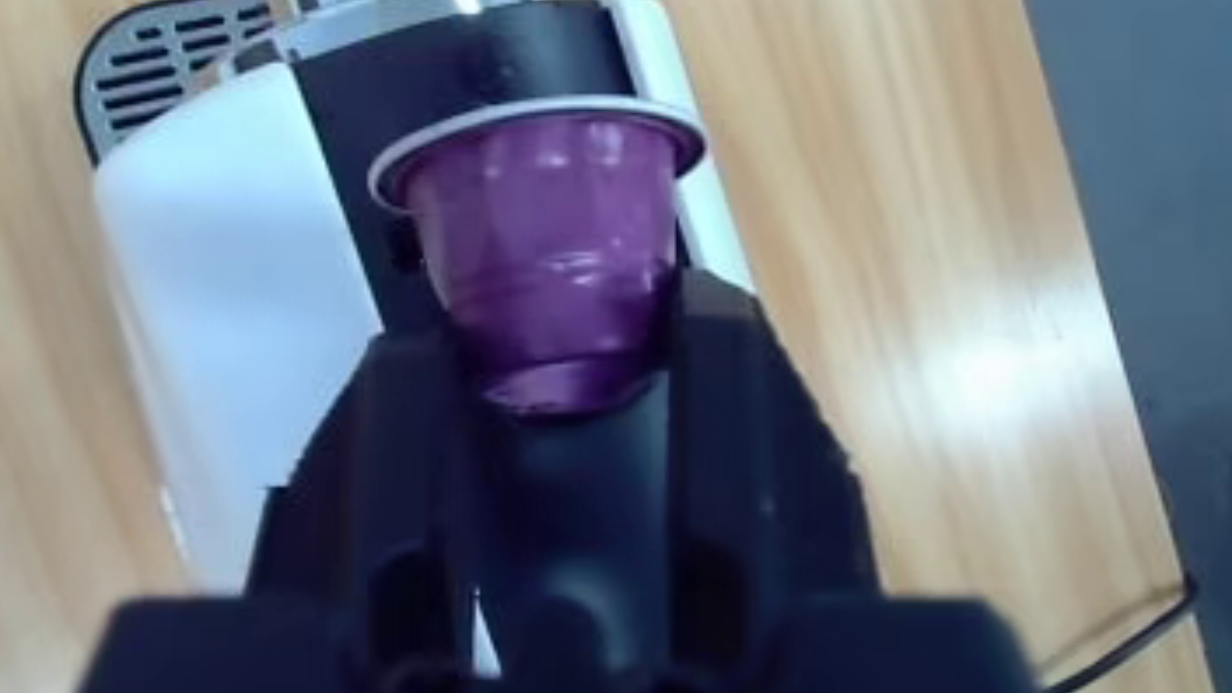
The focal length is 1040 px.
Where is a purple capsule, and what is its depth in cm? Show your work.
Pixel: (537, 239)
Opposite edges: (540, 113), (540, 418)
Span in pixels = 418 - 113 = 305 px
True span: about 3.2 cm
Distance from the camera = focal length * true span / span in pixels = 1040 * 3.2 / 305 = 10.9 cm
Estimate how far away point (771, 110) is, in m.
0.425
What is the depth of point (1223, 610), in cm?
164.3
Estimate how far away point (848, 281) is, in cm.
43.7
